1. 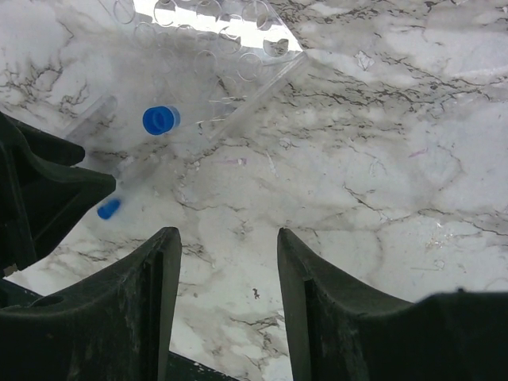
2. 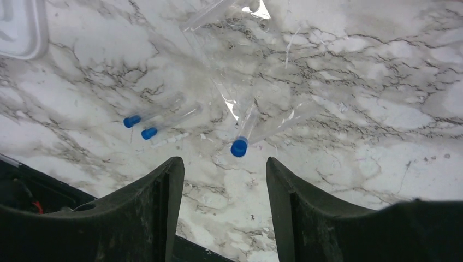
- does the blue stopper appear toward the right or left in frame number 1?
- Left
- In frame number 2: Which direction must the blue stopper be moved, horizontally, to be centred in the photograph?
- Right
